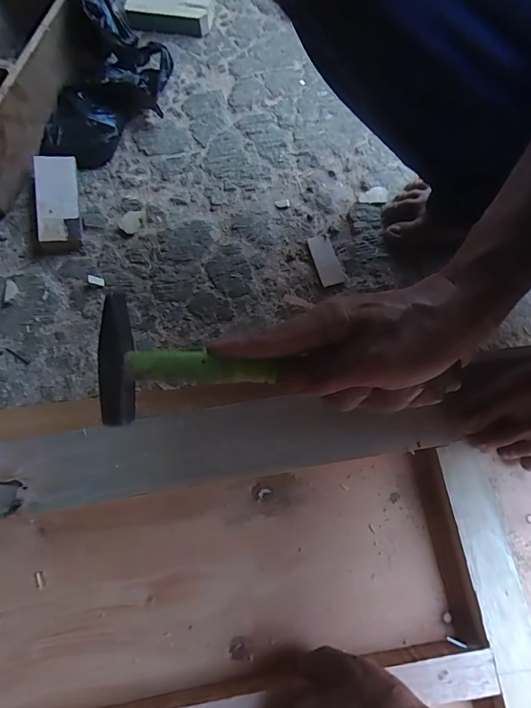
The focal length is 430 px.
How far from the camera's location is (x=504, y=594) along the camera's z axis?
366mm

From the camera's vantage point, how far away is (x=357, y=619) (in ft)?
1.276

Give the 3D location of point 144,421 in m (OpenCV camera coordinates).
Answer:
(-0.114, 0.064, 0.409)

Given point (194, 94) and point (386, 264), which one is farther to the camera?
point (194, 94)

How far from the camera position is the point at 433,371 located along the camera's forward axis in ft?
0.812

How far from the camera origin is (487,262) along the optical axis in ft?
0.783

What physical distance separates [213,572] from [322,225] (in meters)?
0.440

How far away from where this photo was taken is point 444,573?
40.4 cm

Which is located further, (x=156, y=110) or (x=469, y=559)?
(x=156, y=110)

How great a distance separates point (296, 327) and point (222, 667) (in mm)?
317

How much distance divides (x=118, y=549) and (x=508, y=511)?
37.1 centimetres

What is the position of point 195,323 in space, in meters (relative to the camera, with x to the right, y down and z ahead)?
(-0.087, -0.038, 0.543)

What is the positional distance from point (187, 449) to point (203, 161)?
1.373 ft

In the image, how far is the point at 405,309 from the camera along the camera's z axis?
242 millimetres

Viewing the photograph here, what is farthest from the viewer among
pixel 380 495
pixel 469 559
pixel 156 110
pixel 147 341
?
pixel 156 110

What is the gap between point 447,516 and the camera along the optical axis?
1.363 feet

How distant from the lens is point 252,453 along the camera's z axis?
0.408 metres

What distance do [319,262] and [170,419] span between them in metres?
0.288

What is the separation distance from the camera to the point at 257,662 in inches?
14.97

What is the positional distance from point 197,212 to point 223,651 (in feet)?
1.660

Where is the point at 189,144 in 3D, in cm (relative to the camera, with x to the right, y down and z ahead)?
(-10.8, -29.9, 61.9)

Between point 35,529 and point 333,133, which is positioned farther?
point 333,133

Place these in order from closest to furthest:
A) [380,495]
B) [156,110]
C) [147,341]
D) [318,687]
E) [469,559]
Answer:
[318,687] → [469,559] → [380,495] → [147,341] → [156,110]
